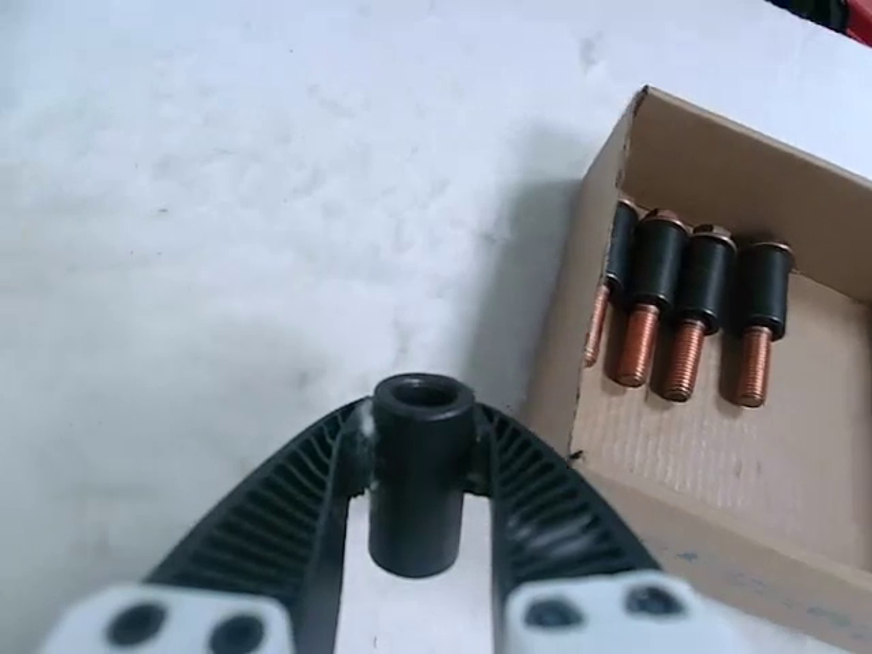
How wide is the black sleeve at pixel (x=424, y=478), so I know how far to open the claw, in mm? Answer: About 19 millimetres across.
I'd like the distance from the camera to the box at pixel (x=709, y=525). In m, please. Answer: 0.160 metres or so.
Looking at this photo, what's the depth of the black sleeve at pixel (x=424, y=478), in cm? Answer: Approximately 12.2 centimetres.
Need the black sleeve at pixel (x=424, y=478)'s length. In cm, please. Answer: It's about 4.3 centimetres long.
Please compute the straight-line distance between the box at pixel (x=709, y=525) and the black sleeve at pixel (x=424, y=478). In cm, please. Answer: It's about 8.5 centimetres.
